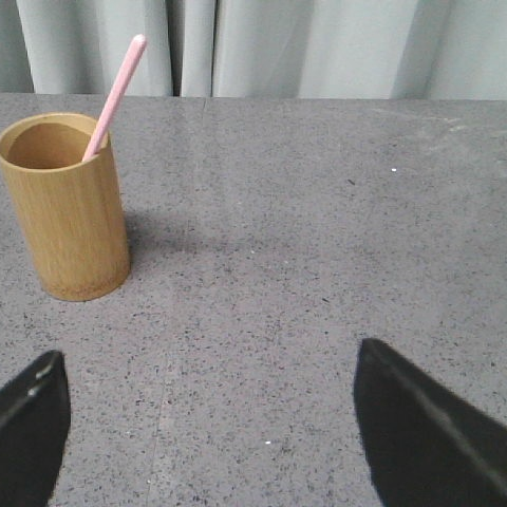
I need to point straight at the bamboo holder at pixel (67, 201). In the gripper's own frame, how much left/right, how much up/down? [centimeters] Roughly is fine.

You'd move 10 centimeters left and 3 centimeters down.

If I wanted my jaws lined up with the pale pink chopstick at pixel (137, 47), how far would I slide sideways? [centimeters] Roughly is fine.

4 centimeters left, roughly.

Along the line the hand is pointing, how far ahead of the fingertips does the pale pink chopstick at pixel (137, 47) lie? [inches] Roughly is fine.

8 inches more.

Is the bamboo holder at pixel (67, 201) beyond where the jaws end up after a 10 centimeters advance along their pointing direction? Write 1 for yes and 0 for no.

1

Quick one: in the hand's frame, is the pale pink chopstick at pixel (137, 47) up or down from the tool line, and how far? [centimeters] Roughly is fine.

The gripper should go 7 centimeters up.

